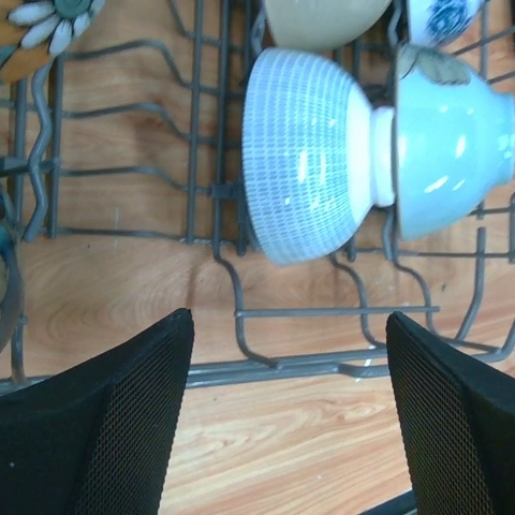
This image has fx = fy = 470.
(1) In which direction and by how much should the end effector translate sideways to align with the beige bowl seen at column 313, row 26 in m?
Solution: 0.01 m to the right
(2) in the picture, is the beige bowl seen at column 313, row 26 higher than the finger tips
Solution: yes
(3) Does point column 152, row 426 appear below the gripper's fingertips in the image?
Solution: yes
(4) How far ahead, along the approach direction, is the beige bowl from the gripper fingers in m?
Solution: 0.15 m
